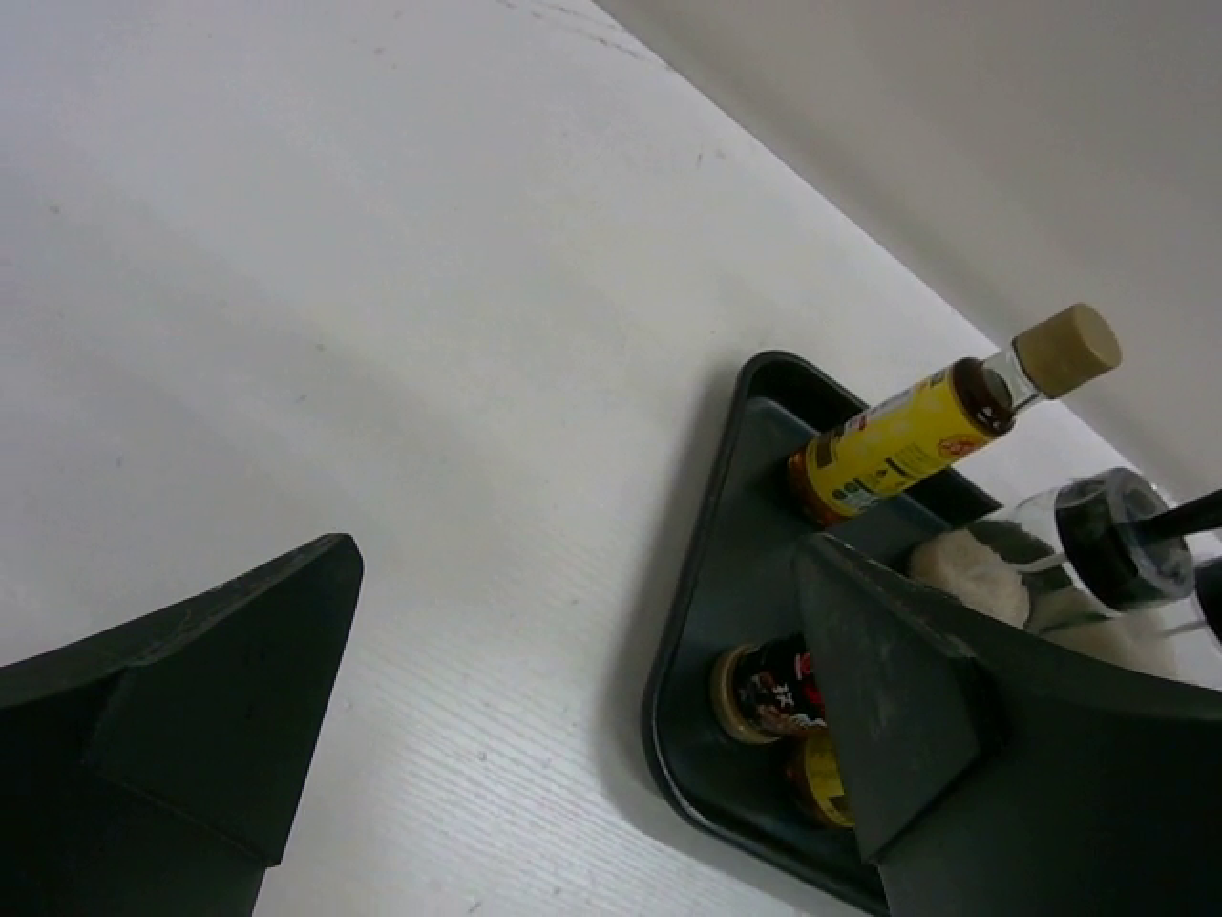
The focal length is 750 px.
[request] Would you mind estimating how wide the yellow-labelled bottle located at [913, 434] is? Use centimeters. Answer in JSON.
[reply] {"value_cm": 3.5}
[request] please estimate depth for the black tray located at [736, 597]
Use centimeters. Answer in JSON.
[reply] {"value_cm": 34.0}
[request] What's the distance to the yellow-labelled bottle located at [913, 434] from the camera position? Use centimeters. Answer in JSON.
[reply] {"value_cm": 32.1}
[request] Tell me the actual length of the yellow-labelled bottle located at [913, 434]. Use centimeters. Answer in JSON.
[reply] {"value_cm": 14.8}
